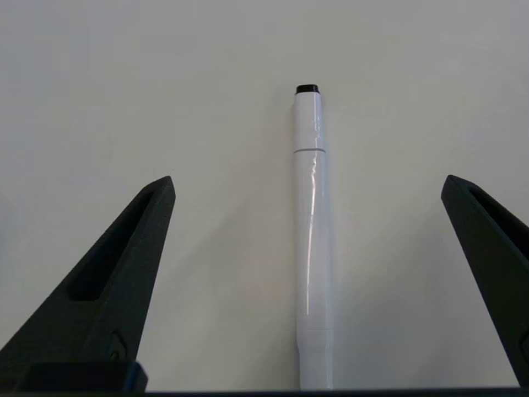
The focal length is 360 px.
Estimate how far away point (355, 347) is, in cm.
15.7
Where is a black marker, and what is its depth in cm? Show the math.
Position in the image: (312, 231)
Opposite edges: (295, 237), (332, 236)
Size in pixels = sqrt((332 - 295)^2 + (237 - 236)^2) = 37 px
Physical size: about 1.7 cm
Distance = focal length * physical size / size in pixels = 360 * 1.7 / 37 = 16.5 cm
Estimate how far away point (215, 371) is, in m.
0.158
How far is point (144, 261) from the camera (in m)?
0.092
